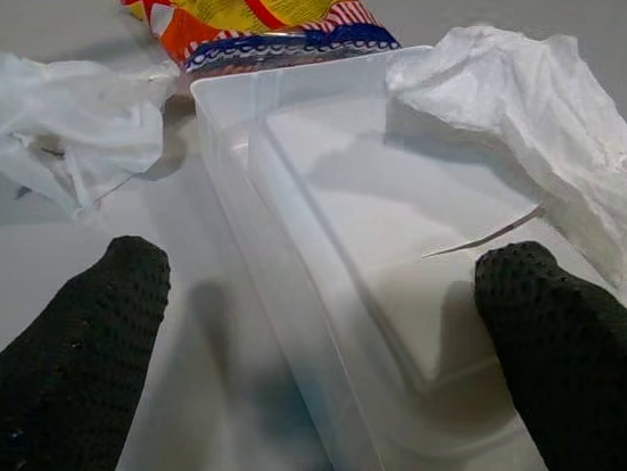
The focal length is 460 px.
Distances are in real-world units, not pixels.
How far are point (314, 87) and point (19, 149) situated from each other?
96mm

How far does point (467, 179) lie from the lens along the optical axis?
0.12 metres

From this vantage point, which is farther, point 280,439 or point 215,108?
point 215,108

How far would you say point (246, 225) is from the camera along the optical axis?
13.8cm

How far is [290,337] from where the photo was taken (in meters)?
0.12

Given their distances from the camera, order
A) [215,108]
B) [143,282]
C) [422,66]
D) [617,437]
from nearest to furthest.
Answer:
[617,437]
[143,282]
[422,66]
[215,108]

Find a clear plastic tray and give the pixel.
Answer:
[387,282]

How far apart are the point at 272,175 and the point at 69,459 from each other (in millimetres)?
81

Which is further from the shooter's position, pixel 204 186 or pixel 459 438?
pixel 204 186

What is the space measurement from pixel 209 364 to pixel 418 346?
0.177ft

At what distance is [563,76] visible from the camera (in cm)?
10.4

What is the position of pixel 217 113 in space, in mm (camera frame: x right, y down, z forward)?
(-31, -40, 146)

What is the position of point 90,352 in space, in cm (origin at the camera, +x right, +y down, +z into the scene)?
(-3.2, 1.7, 6.5)

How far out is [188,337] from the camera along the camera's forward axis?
0.400 feet

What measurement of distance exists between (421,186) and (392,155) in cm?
1.3

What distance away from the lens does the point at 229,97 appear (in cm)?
14.8

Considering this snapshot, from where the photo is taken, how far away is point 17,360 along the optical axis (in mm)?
60

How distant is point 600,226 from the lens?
0.343 ft
